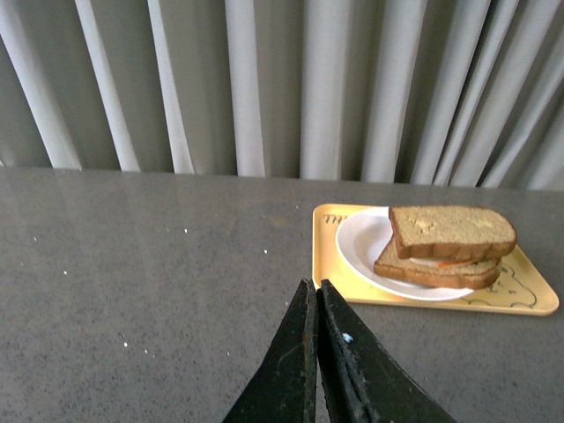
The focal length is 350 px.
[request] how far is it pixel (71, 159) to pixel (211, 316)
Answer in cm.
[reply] It's about 55.2 centimetres.
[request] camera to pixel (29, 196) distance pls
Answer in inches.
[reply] I'd estimate 26.3 inches.
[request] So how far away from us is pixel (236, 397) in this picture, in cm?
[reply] Roughly 32.8 centimetres.
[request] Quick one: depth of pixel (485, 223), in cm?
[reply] Close to 43.2 centimetres.
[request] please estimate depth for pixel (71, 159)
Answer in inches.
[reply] Depth: 29.4 inches.
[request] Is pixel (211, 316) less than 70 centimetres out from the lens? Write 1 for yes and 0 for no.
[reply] 1
